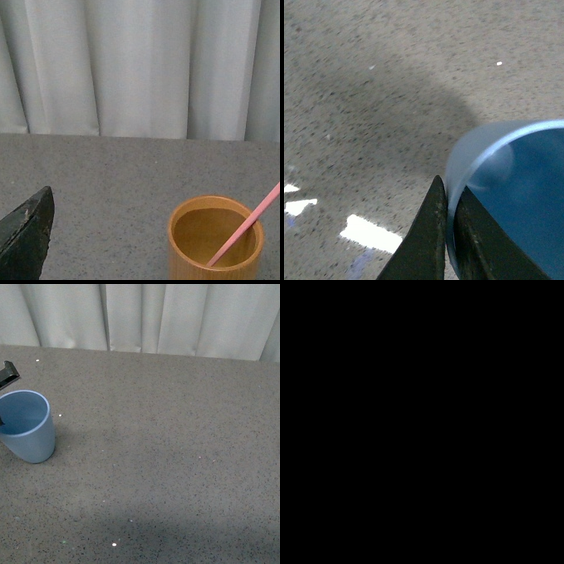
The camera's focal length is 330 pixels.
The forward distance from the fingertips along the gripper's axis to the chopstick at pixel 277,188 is 13.2 centimeters.
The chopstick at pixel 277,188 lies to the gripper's right.
